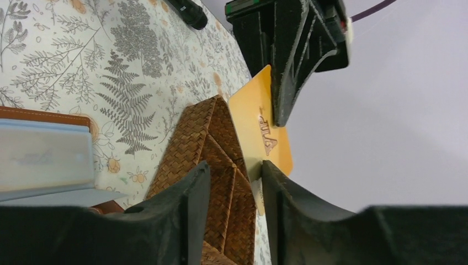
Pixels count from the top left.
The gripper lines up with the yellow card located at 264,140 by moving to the right.
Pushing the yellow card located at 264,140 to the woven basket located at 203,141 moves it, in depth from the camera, farther
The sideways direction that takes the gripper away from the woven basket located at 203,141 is right.
